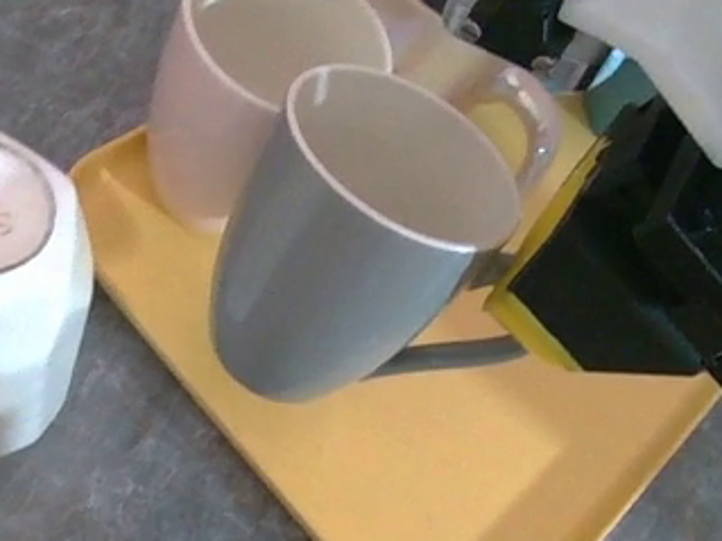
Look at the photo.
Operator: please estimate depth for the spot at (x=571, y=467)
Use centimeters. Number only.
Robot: 42.0
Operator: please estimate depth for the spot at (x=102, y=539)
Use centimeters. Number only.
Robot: 31.5
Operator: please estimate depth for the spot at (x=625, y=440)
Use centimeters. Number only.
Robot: 44.2
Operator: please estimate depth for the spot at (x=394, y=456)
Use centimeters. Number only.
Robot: 38.4
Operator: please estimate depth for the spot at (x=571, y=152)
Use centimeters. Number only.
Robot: 52.6
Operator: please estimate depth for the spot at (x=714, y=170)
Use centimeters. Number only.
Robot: 21.8
